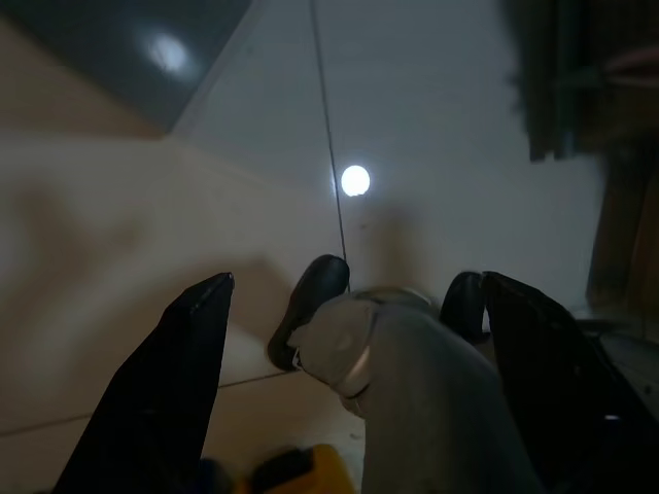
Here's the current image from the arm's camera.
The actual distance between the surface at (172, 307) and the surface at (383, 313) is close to 21.0 centimetres.
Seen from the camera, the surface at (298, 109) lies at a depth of 59.8 centimetres.
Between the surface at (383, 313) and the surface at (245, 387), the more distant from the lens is the surface at (245, 387).
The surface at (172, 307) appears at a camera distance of 8.9 centimetres.
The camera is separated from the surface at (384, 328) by 26.6 centimetres.
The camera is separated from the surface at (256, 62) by 57.2 centimetres.
